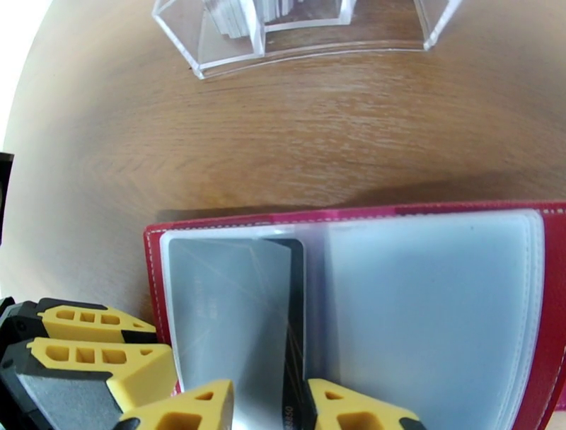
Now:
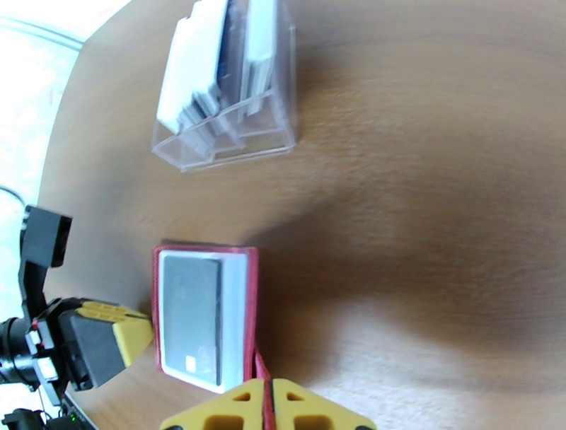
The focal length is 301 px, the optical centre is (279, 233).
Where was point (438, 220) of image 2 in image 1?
out of view
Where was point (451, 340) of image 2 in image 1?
out of view
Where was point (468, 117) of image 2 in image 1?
out of view
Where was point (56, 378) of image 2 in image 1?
out of view
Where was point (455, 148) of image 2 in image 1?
out of view
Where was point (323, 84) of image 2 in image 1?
out of view
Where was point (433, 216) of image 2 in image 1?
out of view
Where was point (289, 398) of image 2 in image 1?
on the gripper
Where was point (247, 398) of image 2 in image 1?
on the gripper
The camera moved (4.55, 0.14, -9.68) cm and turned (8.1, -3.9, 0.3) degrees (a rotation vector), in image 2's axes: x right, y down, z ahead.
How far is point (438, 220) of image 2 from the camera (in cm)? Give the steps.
In image 1: out of view, so can't triangulate
Depth ≈ 13.6 cm
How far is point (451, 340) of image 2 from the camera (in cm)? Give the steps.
In image 1: out of view, so can't triangulate
Depth ≈ 12.7 cm
